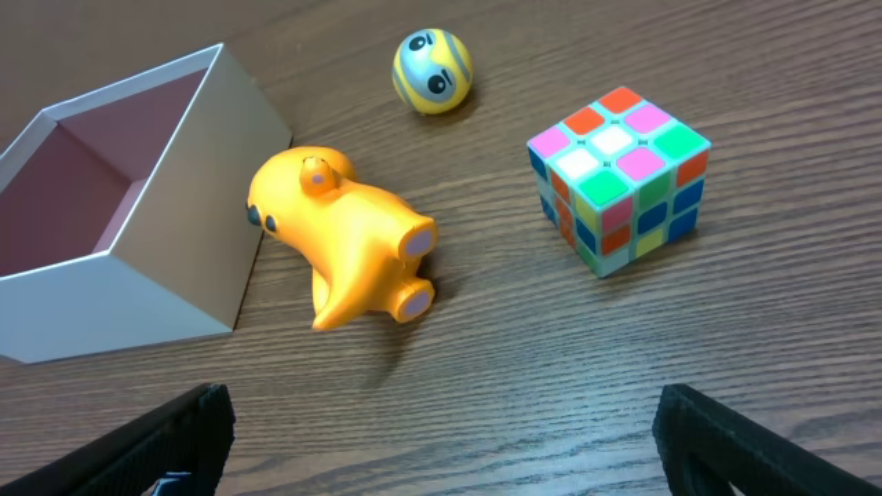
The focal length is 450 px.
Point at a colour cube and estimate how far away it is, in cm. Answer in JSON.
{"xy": [620, 157], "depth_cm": 18.9}
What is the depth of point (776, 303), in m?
0.187
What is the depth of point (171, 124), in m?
0.391
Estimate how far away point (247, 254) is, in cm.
30.8
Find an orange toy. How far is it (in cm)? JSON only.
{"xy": [353, 228], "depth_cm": 21.5}
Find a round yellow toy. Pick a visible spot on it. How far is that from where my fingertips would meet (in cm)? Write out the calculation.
Where the fingertips would meet: at (435, 410), depth ≈ 9.5 cm
Round yellow toy: at (433, 75), depth ≈ 30.0 cm
Ahead = object depth − fingertip depth = 30.0 − 9.5 = 20.5 cm
Right of the fingertips ≈ -0.2 cm
Down from the fingertips ≈ -15.0 cm
Straight-line distance = √(ahead² + right² + down²) = √(20.5² + (-0.2)² + (-15.0)²) = 25.4 cm
